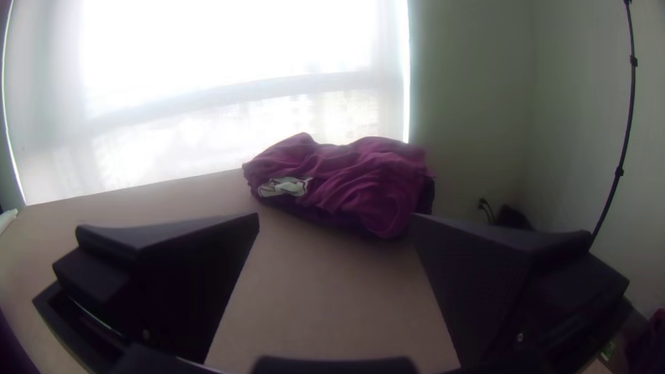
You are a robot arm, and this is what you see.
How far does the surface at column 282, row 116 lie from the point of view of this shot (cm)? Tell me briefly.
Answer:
Close to 72.1 cm.
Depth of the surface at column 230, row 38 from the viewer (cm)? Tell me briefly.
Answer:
Its depth is about 57.5 cm.
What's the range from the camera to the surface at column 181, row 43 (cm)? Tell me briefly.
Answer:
It's 53.5 cm away.
